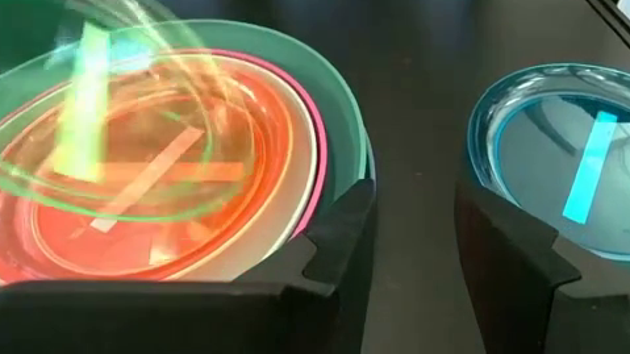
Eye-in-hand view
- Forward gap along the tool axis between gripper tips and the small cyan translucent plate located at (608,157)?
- Around 14.7 cm
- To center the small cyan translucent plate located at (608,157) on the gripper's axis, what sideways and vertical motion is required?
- Right by 13.7 cm, down by 5.7 cm
